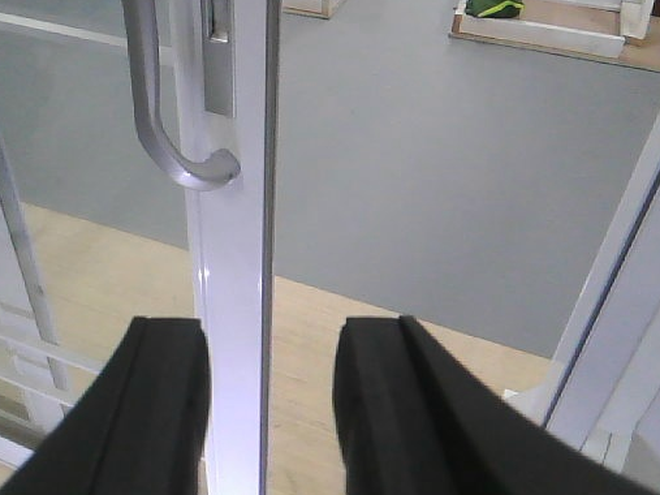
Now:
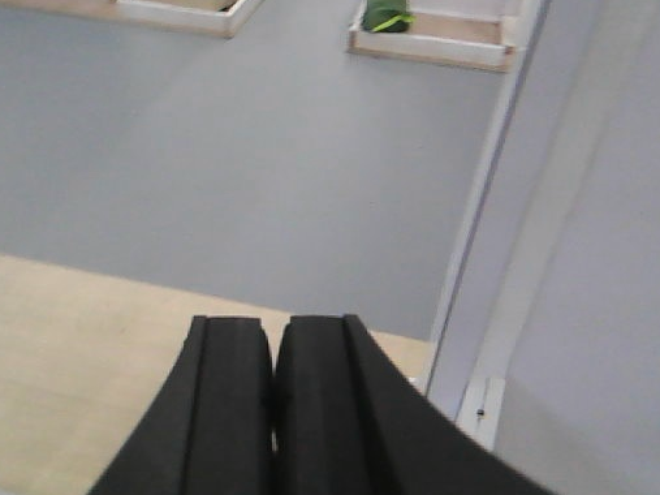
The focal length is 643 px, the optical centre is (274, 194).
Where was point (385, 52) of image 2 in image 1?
[492, 38]
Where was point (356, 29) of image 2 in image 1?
[460, 12]
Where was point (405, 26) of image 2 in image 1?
[515, 12]
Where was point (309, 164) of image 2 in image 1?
[405, 155]
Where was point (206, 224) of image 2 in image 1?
[298, 211]
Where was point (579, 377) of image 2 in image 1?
out of view
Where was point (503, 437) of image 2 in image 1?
hidden
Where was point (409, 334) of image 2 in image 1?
[505, 341]
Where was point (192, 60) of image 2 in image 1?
[288, 41]
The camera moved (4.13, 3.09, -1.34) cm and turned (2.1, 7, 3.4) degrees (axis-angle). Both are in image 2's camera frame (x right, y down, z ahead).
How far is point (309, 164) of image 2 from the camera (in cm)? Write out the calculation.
Same point in image 1: (405, 155)
Lens distortion: small
Without the rotation = (405, 155) rotated by (-2.1, -7, -3.4) degrees = (323, 174)
Parallax in x = 323 - 309 = 14 px
Pixels from centre = 323 - 274 = 49 px
Depth = (focal length * move right - pixels from centre * move ahead) / parallax = (643 * 4.13 - 49 * (-1.34)) / 14 = (2655.59 - (-65.66)) / 14 = 2721.25 / 14 = 194.4 cm
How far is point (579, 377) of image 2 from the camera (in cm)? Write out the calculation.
Same point in image 1: out of view, so can't triangulate
Depth: about 56.2 cm
